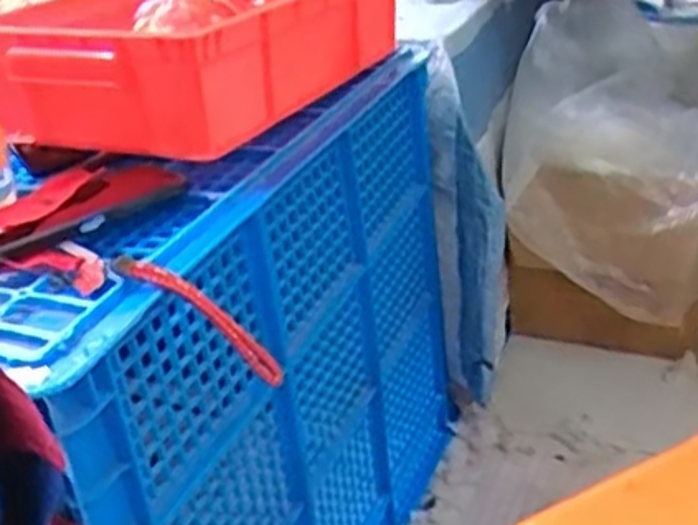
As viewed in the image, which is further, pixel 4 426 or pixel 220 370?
pixel 220 370

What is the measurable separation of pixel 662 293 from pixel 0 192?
81.5 cm

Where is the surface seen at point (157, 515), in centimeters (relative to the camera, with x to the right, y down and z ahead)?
(-12.4, 16.5, 61.5)

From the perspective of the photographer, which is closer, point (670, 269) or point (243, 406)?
point (243, 406)

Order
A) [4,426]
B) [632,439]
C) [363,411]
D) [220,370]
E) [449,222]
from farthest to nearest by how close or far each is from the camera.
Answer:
[632,439]
[449,222]
[363,411]
[220,370]
[4,426]

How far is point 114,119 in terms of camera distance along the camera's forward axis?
0.70 meters

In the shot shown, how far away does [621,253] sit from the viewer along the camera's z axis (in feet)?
3.77

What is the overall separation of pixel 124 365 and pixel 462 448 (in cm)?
66.1

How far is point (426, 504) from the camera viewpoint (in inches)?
41.78

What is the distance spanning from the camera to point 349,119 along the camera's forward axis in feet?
2.57

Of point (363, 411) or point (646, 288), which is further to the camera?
point (646, 288)

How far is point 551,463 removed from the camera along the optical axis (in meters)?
1.16

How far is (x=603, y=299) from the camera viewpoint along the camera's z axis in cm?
118.5

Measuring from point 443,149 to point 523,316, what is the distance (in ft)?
1.73

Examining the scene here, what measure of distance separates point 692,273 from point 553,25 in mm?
351

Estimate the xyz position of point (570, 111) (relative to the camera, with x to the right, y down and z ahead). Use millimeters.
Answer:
(267, -182, 1099)

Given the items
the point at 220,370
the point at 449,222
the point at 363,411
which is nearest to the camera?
the point at 220,370

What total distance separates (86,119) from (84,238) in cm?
12.7

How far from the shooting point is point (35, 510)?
318 mm

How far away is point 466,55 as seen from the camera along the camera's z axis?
43.82 inches

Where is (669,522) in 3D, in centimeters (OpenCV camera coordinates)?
(22.5, 18.2, 64.2)

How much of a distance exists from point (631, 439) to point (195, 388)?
682mm

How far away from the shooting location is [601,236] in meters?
1.16
